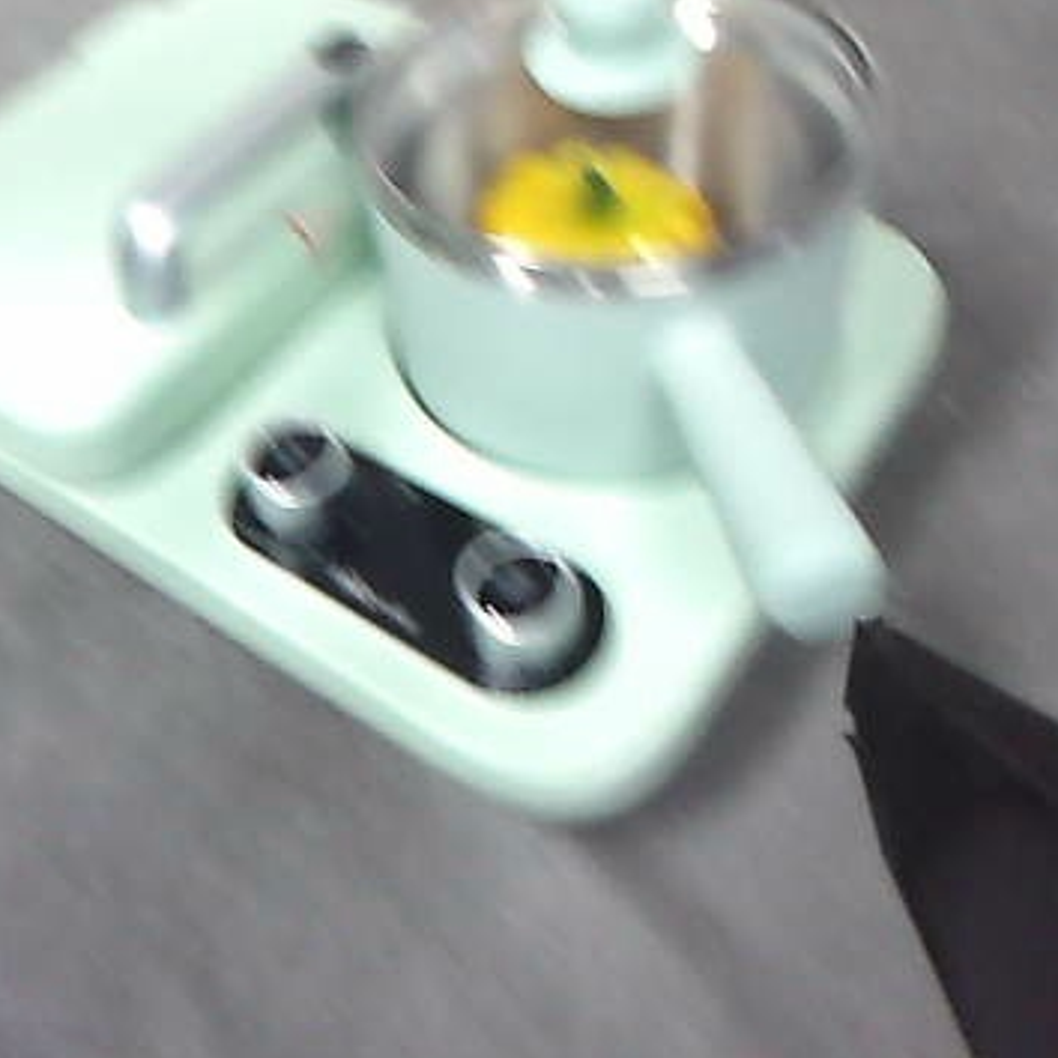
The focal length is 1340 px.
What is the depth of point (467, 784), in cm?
37.9
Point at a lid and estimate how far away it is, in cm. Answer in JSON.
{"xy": [548, 156], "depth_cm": 46.5}
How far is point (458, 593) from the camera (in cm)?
39.9
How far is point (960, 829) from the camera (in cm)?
10.1
